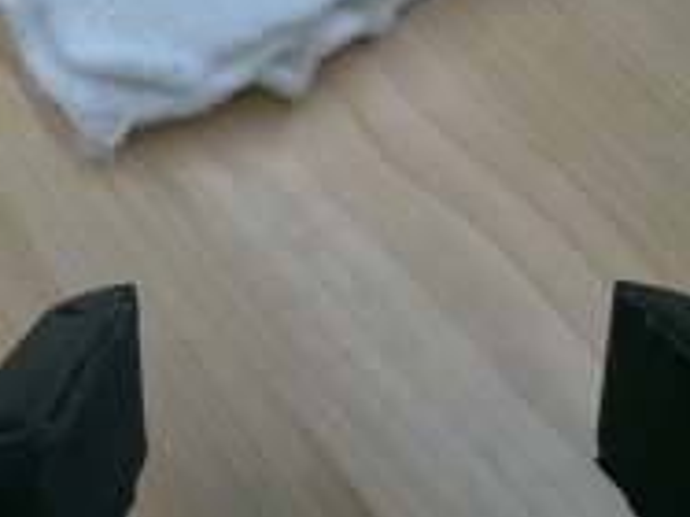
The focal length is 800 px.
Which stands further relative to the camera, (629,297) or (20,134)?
(20,134)

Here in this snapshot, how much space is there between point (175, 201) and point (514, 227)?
0.07 metres

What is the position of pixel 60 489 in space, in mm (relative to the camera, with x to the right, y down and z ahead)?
(-24, 20, 66)

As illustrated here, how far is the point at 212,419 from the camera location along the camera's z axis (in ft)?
0.44

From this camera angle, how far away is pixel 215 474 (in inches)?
5.20

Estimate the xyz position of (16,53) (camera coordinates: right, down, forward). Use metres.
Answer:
(-0.064, -0.040, 0.154)

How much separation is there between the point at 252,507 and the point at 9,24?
10.3 cm

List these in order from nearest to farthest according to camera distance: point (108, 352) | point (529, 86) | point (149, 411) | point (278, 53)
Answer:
1. point (108, 352)
2. point (149, 411)
3. point (278, 53)
4. point (529, 86)

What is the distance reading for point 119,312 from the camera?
8.8 centimetres

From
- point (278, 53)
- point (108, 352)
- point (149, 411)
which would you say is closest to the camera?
point (108, 352)

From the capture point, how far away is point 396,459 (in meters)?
0.14

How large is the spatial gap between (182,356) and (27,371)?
0.07 m

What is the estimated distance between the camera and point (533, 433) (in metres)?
0.15

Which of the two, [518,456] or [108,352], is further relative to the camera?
[518,456]

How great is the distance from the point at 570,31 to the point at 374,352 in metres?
0.10

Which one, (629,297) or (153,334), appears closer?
(629,297)

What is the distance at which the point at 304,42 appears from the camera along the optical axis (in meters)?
0.16

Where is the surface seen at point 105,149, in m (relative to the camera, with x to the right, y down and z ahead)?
(-0.044, -0.020, 0.146)

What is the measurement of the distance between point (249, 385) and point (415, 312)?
3.5 cm

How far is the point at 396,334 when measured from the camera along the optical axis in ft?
0.49

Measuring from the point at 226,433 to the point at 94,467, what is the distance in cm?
6.1

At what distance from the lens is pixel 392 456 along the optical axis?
5.55 inches

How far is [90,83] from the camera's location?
0.490 ft
